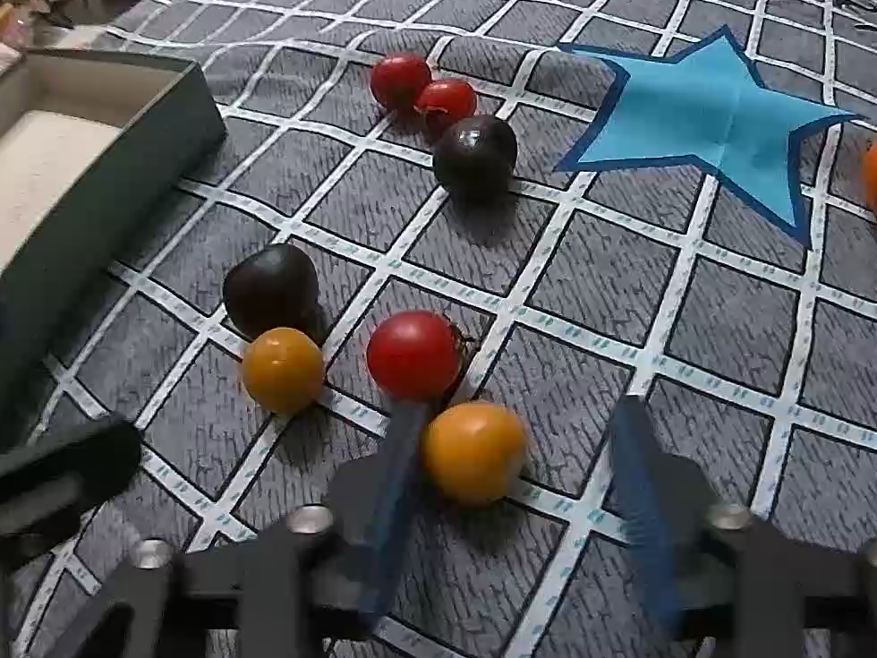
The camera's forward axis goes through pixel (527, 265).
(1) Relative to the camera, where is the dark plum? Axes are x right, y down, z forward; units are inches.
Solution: (-2.5, 0.1, 5.2)
